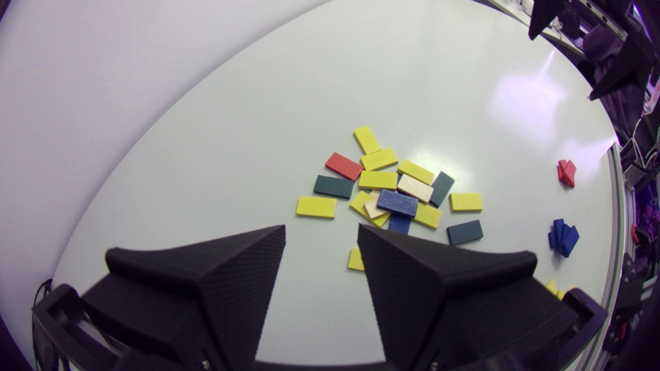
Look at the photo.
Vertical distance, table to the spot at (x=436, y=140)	0 inches
